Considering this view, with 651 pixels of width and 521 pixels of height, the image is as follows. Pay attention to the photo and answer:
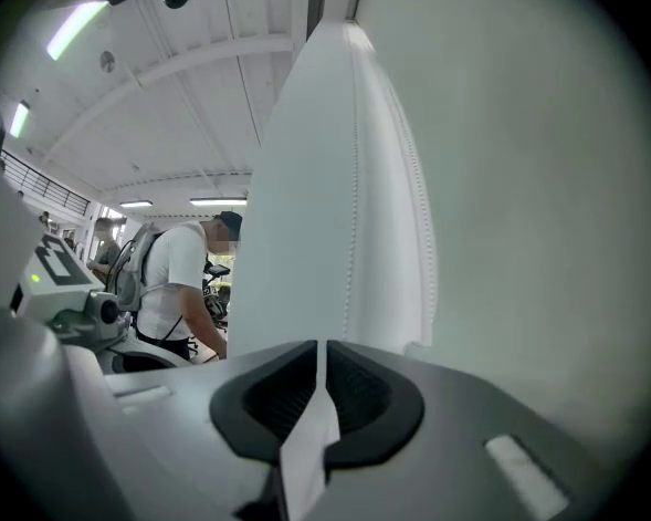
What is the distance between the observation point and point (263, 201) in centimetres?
14.1

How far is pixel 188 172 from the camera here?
213.5 cm

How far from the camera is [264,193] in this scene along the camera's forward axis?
0.465 ft

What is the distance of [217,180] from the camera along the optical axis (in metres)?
2.36

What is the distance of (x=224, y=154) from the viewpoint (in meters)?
1.90

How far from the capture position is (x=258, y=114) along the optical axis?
1359 millimetres

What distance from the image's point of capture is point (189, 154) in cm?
176.5

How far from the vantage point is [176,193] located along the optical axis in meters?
2.41
